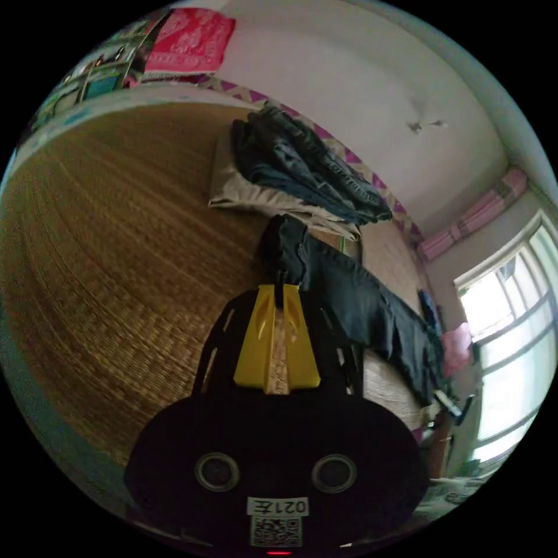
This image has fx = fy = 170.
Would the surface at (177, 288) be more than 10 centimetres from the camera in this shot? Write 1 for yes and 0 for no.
1
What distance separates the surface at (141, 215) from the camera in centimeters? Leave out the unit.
17.4
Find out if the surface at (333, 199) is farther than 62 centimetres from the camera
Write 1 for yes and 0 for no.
0
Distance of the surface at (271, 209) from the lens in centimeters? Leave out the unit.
28.3
